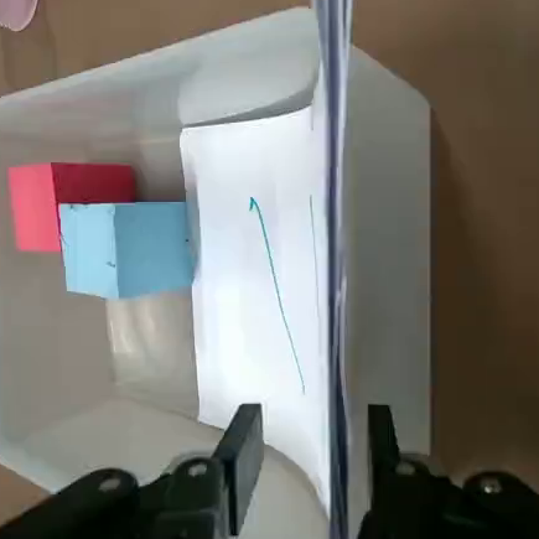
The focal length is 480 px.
width of the blue block near (124, 250)? Answer in centimeters. Digits only.
=> 5.9
Depth of the red block near (42, 186) from the viewer? Answer in centimeters. Digits only.
=> 32.9
For the log: distance between the red block near (42, 186) and the blue block near (124, 250)? Answer in centimeters. Digits only.
=> 8.9
Guess how far the blue block near (124, 250) is from the lens. Answer in centimeters. Digits only.
=> 30.0
Okay, and how long is the blue block near (124, 250)? Answer in centimeters. Digits only.
=> 8.4
